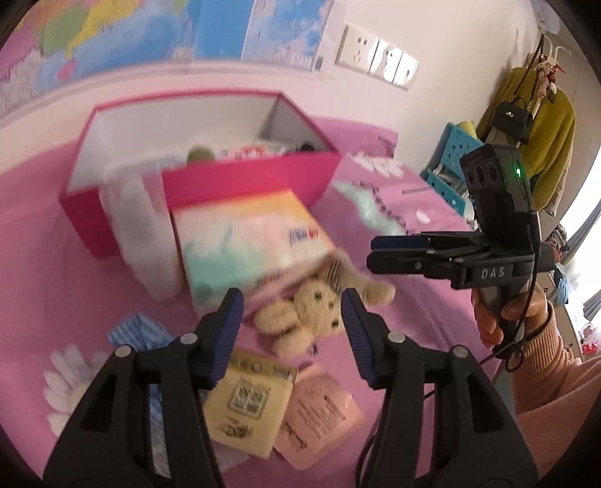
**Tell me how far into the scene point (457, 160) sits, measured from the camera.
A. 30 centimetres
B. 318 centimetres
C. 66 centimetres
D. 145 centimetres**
C. 66 centimetres

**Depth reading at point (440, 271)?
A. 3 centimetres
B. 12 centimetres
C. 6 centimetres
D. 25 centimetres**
B. 12 centimetres

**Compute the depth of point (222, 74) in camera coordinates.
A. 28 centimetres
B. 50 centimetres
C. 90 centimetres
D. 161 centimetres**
A. 28 centimetres

